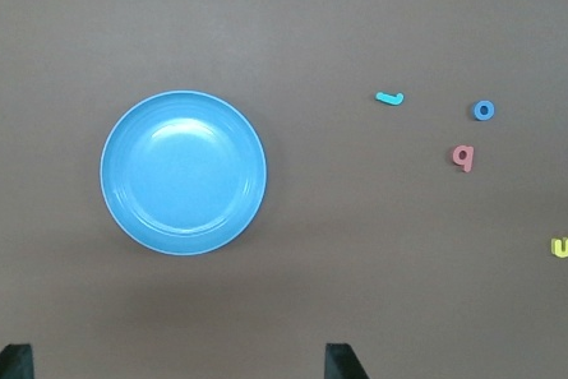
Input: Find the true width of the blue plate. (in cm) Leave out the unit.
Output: 19.7
